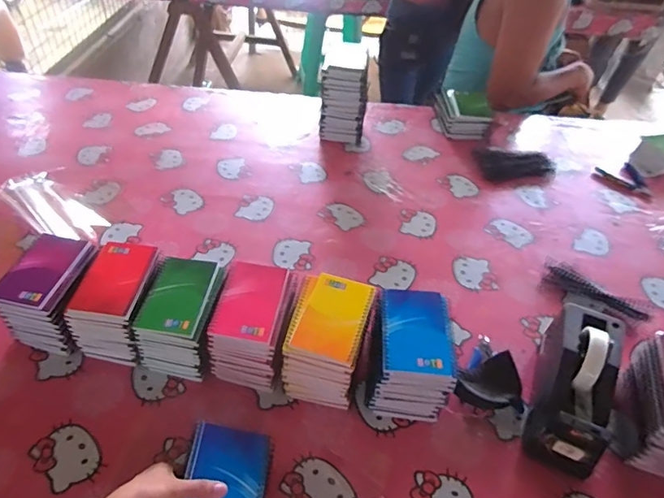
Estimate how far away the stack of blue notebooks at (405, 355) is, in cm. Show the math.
Endpoints: (411, 289), (411, 420)
Real size ~ 17.9 cm
Apparent size = 420 - 289 = 131 px
Focal length ~ 470 px
Distance from the camera = focal length * real size / apparent size = 470 * 17.9 / 131 = 64.2 cm
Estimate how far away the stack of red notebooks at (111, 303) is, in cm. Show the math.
Endpoints: (120, 243), (96, 359)
Real size ~ 17.3 cm
Apparent size = sqrt((120 - 96)**2 + (359 - 243)**2) = 118 px
Distance from the camera = focal length * real size / apparent size = 470 * 17.3 / 118 = 68.9 cm
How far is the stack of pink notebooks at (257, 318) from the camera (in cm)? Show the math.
Endpoints: (260, 264), (238, 385)
Real size ~ 17.6 cm
Apparent size = sqrt((260 - 238)**2 + (385 - 264)**2) = 123 px
Distance from the camera = focal length * real size / apparent size = 470 * 17.6 / 123 = 67.3 cm
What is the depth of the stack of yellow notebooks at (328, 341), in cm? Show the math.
Endpoints: (340, 276), (309, 401)
Real size ~ 17.8 cm
Apparent size = sqrt((340 - 309)**2 + (401 - 276)**2) = 129 px
Distance from the camera = focal length * real size / apparent size = 470 * 17.8 / 129 = 64.9 cm
